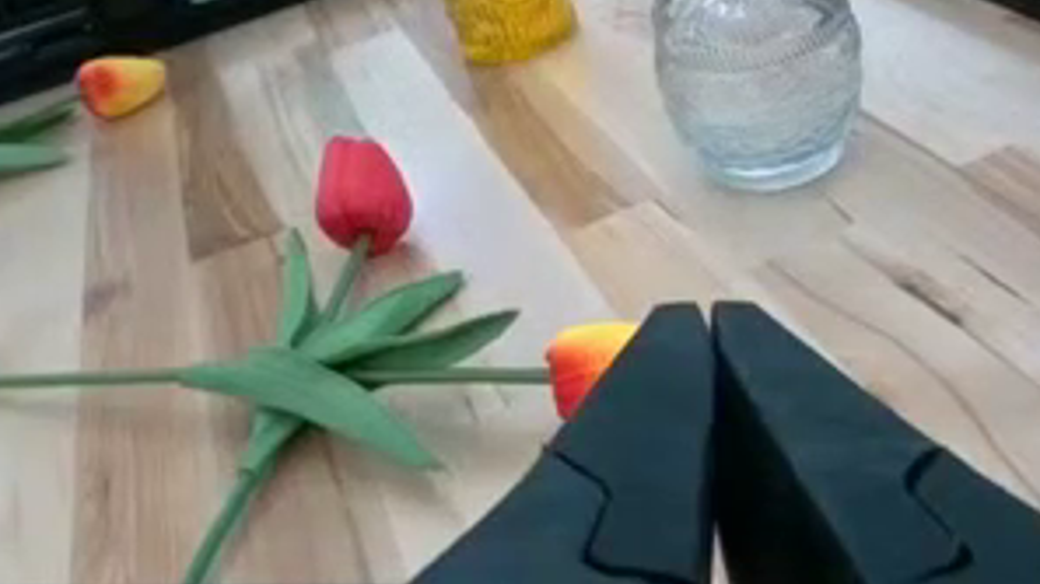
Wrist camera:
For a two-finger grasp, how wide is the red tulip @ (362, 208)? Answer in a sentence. The real-world width of the red tulip @ (362, 208) is close to 3.2 centimeters.
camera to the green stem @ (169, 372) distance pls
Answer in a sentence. The green stem @ (169, 372) appears at a camera distance of 36.6 centimeters.
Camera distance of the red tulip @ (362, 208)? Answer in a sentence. The image puts the red tulip @ (362, 208) at a depth of 40.7 centimeters.
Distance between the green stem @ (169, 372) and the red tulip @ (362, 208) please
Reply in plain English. Straight-line distance, the green stem @ (169, 372) to the red tulip @ (362, 208): 8.6 centimeters.
